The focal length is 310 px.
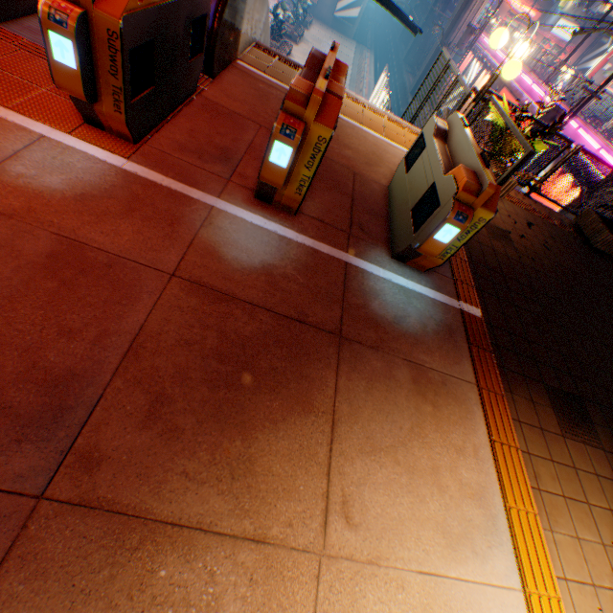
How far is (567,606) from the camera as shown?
2156 millimetres

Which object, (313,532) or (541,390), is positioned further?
(541,390)

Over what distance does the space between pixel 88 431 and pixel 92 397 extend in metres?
0.19

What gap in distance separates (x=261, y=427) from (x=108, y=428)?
876mm

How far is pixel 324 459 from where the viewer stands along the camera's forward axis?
6.82ft

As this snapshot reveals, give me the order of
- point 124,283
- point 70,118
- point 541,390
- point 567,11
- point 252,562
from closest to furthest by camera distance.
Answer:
point 252,562
point 124,283
point 70,118
point 541,390
point 567,11

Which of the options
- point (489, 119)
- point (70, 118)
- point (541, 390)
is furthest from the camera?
point (489, 119)

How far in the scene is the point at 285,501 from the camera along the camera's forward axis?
6.08 feet

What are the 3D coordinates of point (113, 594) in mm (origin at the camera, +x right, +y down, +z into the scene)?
(-874, 1303, 1388)

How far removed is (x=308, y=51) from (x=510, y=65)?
31221 mm

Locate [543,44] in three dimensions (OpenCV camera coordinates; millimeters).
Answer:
(32678, -36111, 42250)

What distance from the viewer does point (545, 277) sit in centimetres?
516

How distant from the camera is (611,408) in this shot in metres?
3.74

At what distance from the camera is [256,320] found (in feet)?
8.18

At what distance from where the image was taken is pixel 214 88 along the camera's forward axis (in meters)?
4.41

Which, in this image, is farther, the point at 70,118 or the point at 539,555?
the point at 70,118

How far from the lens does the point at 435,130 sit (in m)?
3.86

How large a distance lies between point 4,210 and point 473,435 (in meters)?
4.09

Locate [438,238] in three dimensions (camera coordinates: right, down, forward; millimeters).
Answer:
(1318, -676, 3068)

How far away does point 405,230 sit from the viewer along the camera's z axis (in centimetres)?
360

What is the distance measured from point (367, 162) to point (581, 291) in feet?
14.5

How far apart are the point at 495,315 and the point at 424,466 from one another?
244cm

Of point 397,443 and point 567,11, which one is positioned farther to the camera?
point 567,11
